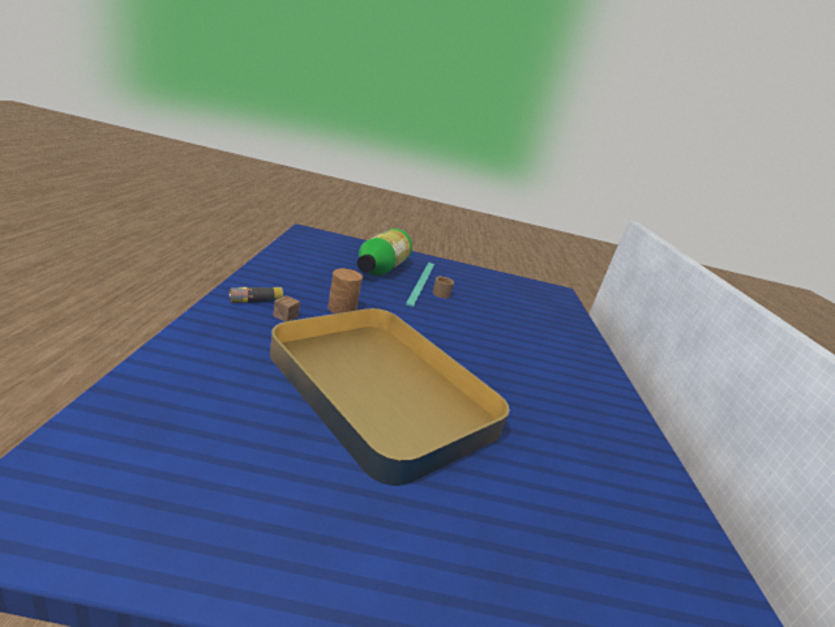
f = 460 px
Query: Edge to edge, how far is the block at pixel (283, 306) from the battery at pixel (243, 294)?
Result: 2 cm
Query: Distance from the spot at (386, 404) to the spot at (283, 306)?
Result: 21 cm
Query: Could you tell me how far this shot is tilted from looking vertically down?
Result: 65°
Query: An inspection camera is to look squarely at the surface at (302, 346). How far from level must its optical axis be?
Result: 89°
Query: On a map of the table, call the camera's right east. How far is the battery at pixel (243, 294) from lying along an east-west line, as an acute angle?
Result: 29°
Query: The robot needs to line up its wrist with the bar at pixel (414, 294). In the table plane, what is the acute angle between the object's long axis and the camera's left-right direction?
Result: 79°
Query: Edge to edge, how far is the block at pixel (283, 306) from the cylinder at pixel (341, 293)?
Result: 5 cm
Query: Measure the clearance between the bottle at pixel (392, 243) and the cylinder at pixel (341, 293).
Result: 9 cm
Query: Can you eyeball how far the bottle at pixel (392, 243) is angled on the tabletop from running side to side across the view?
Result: 70°
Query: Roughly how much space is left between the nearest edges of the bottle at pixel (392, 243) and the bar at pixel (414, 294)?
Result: 4 cm
